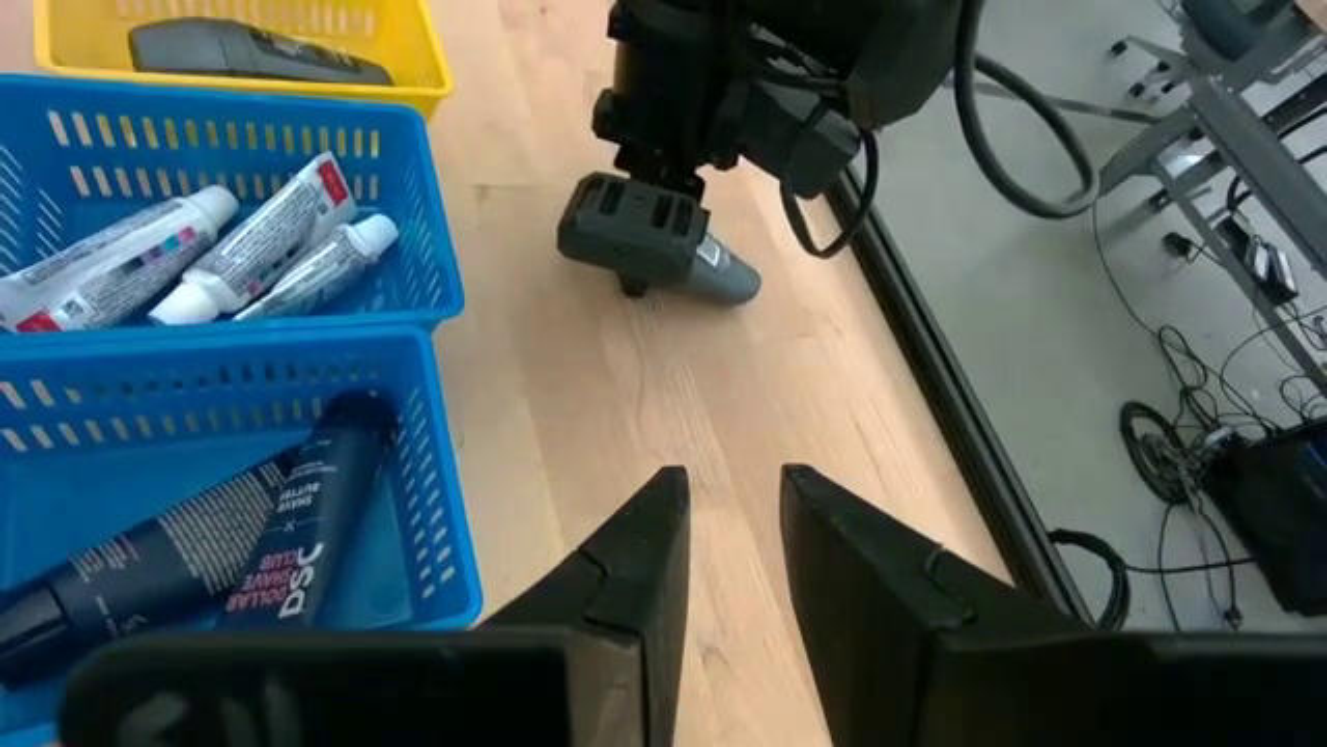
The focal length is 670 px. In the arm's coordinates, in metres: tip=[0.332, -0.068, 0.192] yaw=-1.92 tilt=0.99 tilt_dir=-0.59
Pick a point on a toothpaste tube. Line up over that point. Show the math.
Toothpaste tube: pixel (237, 270)
Going straight down, the gripper lands at: (520, 679)
Error right in the image ≈ -0.139 m
Error up in the image ≈ 0.140 m
Image right, in the arm's axes = (cos(yaw), sin(yaw)) = (cos(-1.92), sin(-1.92)) = (-0.342, -0.940)
Image up, in the arm's axes = (-sin(yaw), cos(yaw)) = (0.940, -0.342)
Move = error right · image right + error up · image up = -0.139 · (-0.342, -0.940) + 0.140 · (0.940, -0.342) = (0.179, 0.083) m
New position = tip + move = (0.332, -0.068) + (0.179, 0.083) = (0.511, 0.015) m
Length of the move = √(0.179² + 0.083²) = 0.197 m
Lined up before the move (within 0.02 m)? 0.197 ≥ 0.02, so no
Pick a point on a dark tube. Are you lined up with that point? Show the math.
Dark tube: pixel (278, 592)
Going straight down, the gripper lands at: (520, 679)
Error right in the image ≈ -0.086 m
Error up in the image ≈ 0.013 m
Image right, in the arm's axes = (cos(yaw), sin(yaw)) = (cos(-1.92), sin(-1.92)) = (-0.342, -0.940)
Image up, in the arm's axes = (-sin(yaw), cos(yaw)) = (0.940, -0.342)
Move = error right · image right + error up · image up = -0.086 · (-0.342, -0.940) + 0.013 · (0.940, -0.342) = (0.042, 0.076) m
New position = tip + move = (0.332, -0.068) + (0.042, 0.076) = (0.374, 0.008) m
Length of the move = √(0.042² + 0.076²) = 0.087 m
Lined up (within 0.02 m)? 0.087 ≥ 0.02, so no
